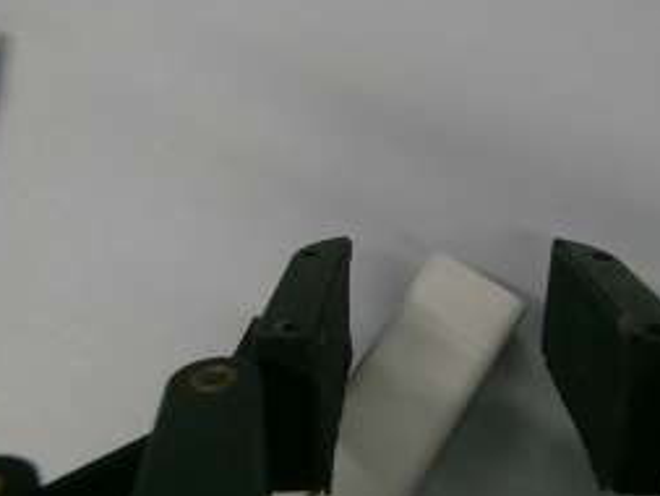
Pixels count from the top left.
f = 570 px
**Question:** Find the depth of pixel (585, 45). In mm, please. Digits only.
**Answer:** 130

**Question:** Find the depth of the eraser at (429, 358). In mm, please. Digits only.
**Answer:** 95

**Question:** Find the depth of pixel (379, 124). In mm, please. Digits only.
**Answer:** 135

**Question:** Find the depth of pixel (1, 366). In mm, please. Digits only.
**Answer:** 134

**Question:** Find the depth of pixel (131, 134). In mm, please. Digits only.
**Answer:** 147

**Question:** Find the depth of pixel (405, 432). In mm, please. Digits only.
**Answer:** 92

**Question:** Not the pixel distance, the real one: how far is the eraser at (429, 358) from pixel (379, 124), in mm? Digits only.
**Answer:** 63

